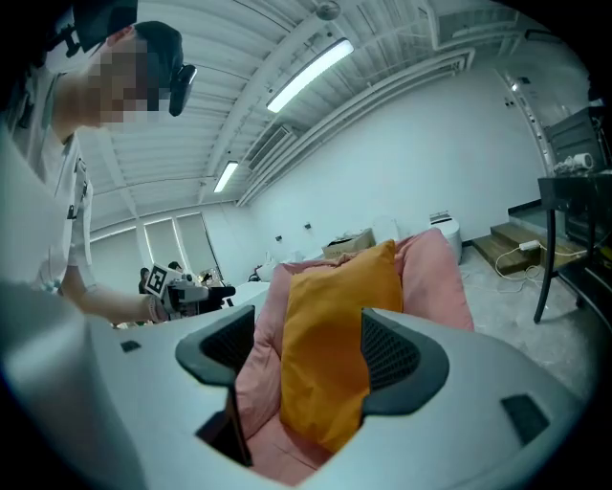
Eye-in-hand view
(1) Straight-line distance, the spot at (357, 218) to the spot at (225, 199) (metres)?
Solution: 3.66 m.
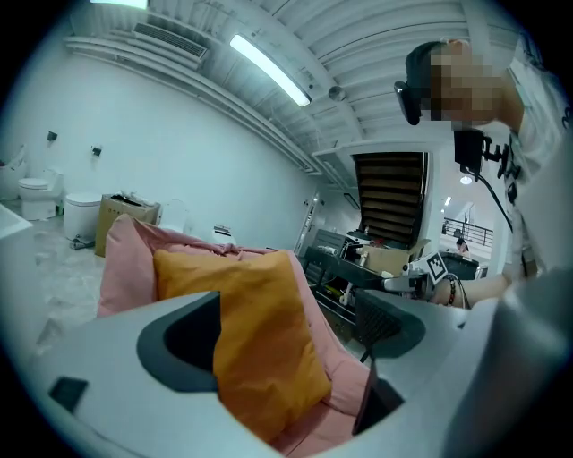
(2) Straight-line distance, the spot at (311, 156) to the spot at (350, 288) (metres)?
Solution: 2.67 m.
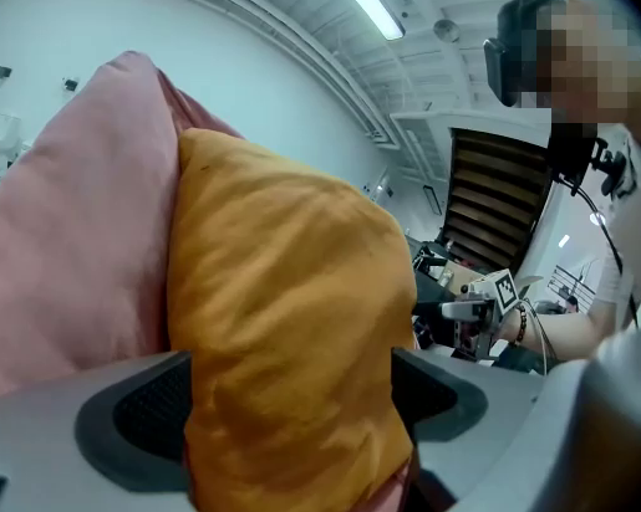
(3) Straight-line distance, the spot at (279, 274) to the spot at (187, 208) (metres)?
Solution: 0.09 m.
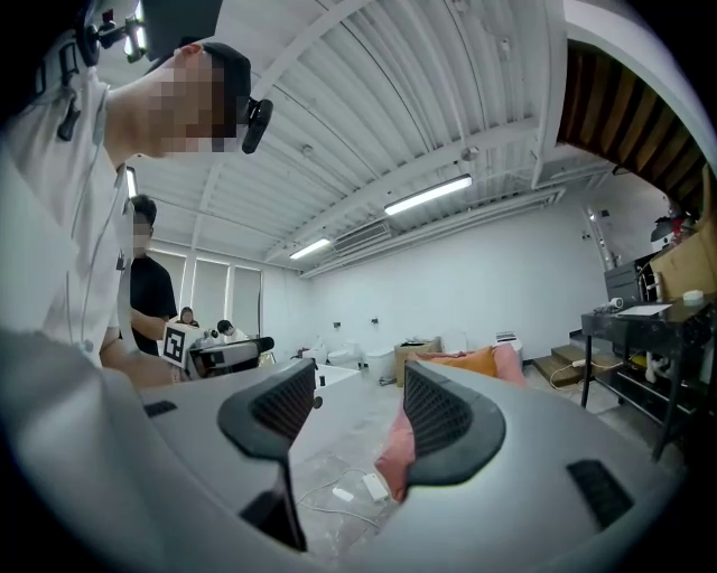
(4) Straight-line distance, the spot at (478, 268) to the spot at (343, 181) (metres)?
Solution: 2.59 m.
